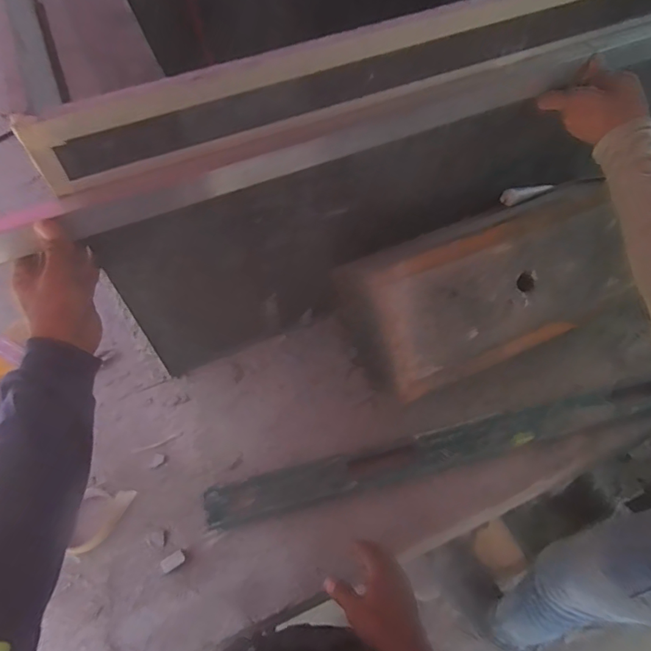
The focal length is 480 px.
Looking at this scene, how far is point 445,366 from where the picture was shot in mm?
726

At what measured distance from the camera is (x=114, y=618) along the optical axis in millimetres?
651

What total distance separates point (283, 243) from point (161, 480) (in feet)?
1.355

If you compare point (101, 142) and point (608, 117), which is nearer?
point (101, 142)

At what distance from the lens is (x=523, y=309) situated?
754 millimetres

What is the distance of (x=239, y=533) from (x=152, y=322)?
33.3 centimetres

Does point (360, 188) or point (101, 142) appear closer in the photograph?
point (101, 142)

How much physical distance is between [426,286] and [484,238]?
0.115m

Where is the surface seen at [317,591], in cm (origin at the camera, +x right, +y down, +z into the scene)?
(-1.1, 36.1, 65.5)

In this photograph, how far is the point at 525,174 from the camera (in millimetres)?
805

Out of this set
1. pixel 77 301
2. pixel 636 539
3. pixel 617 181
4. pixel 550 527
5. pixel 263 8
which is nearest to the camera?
pixel 77 301

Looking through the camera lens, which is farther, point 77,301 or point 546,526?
point 546,526

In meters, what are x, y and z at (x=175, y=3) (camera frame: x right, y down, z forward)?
(-0.493, -1.056, 1.580)

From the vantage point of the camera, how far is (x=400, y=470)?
72.3cm

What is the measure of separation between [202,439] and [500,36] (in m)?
0.708

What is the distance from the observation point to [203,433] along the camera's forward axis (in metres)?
0.794

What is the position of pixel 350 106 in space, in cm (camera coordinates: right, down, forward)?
(2.9, -24.9, 55.0)

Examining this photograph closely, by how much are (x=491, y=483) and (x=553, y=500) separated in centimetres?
49.3

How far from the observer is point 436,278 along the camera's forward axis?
699mm

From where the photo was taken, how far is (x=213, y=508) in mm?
697

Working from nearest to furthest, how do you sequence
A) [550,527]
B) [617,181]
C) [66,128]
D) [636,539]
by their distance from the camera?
[66,128], [617,181], [636,539], [550,527]

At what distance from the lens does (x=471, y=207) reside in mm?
817

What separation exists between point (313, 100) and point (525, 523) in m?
1.048
